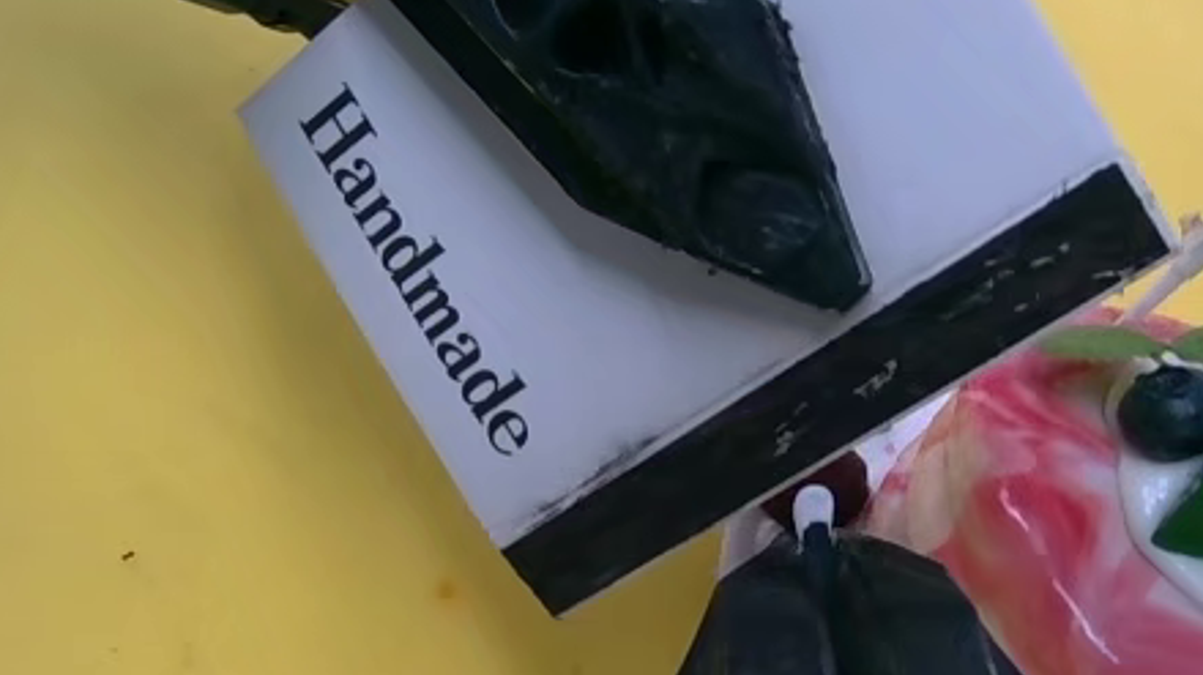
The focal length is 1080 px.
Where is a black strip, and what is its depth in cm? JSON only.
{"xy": [1092, 236], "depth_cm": 10.5}
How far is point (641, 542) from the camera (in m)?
0.124
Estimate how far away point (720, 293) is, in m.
0.115
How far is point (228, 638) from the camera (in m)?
0.179
